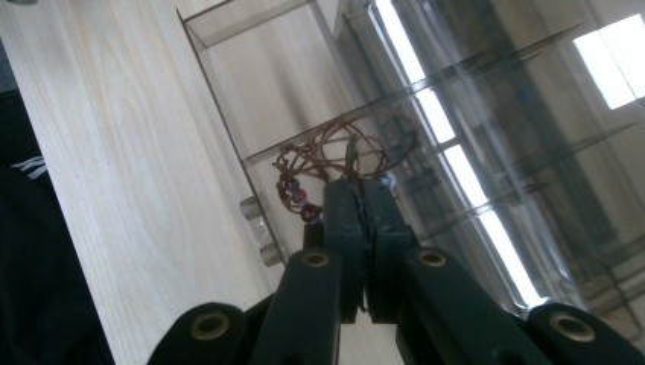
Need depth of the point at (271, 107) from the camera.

Looks like 24.6 centimetres.

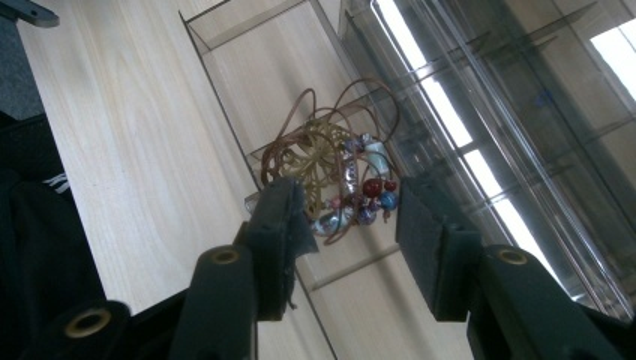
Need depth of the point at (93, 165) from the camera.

Looks like 24.1 centimetres.

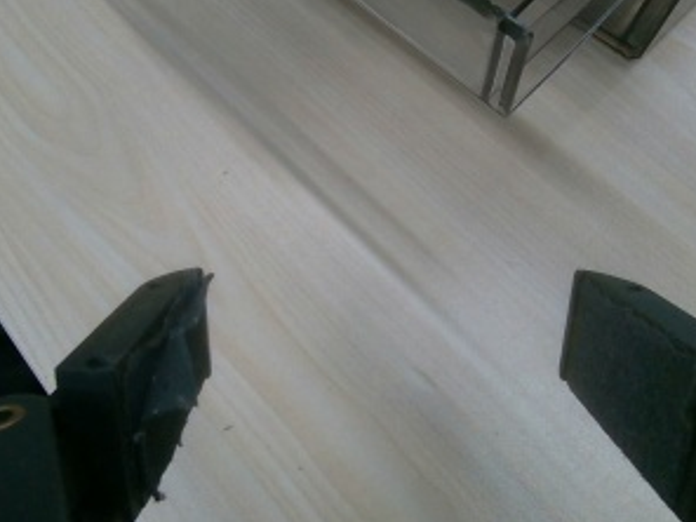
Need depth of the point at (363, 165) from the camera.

Looks like 18.7 centimetres.

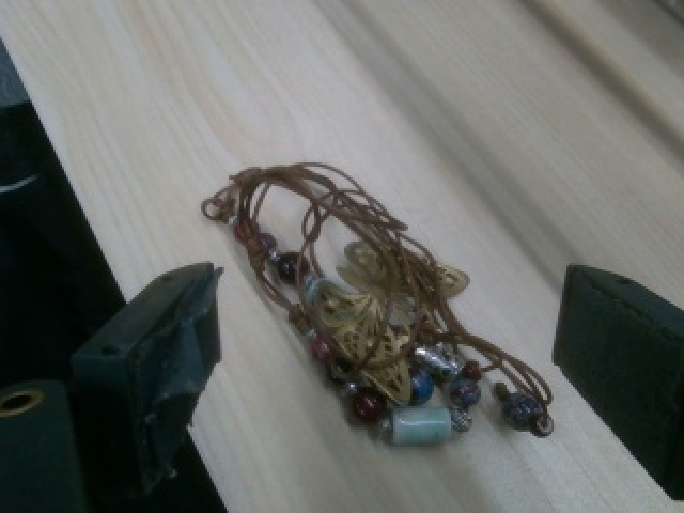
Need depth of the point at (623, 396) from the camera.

Looks like 7.7 centimetres.

